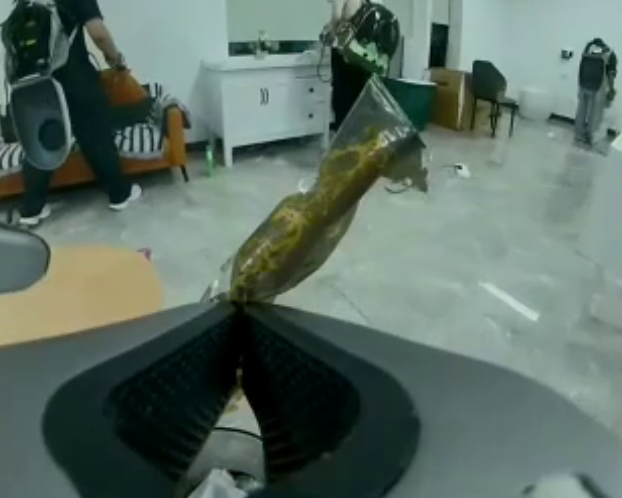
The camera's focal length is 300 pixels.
Roughly how far is the spot at pixel (501, 59) from the white cabinet at (267, 97) in the actual scene in cm? Digits only.
425
between the white cabinet at (267, 97) and the spot at pixel (386, 257) which is further from camera
white cabinet at (267, 97)
What is the distance between the camera and the spot at pixel (247, 79) in cm? Digits only.
184
How far is the spot at pixel (142, 69) from me, looking through this camera in cm? Digits only.
176
